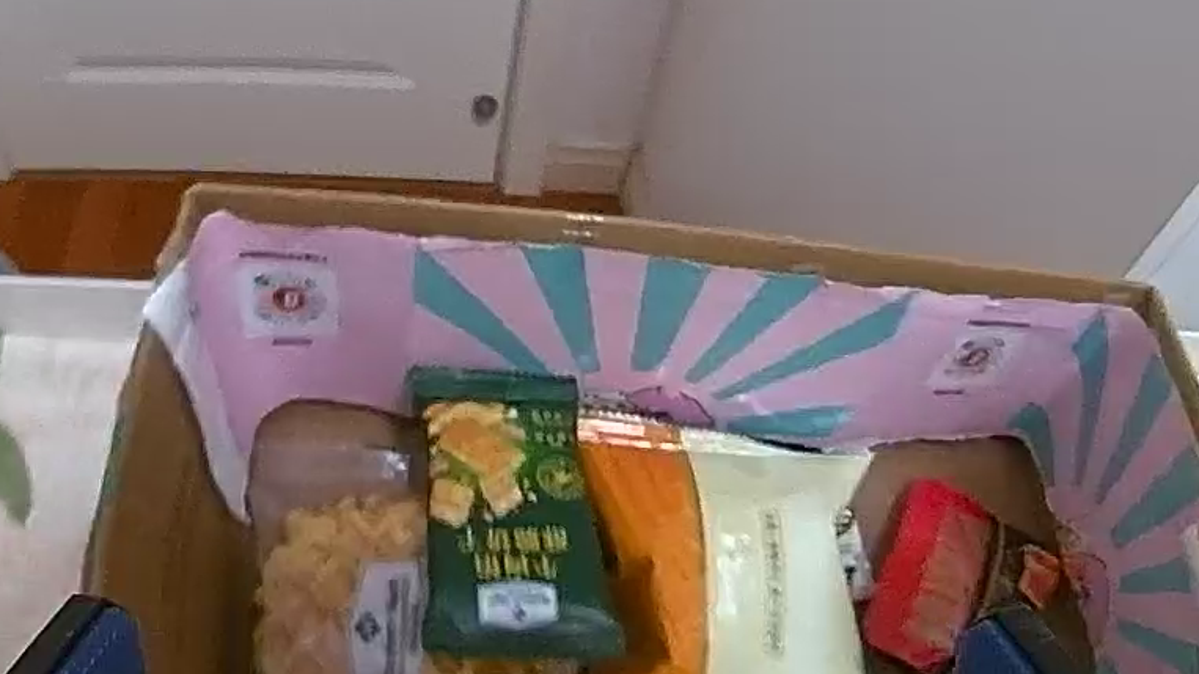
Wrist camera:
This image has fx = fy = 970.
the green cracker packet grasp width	47mm
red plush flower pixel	not in this picture
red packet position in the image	(932, 582)
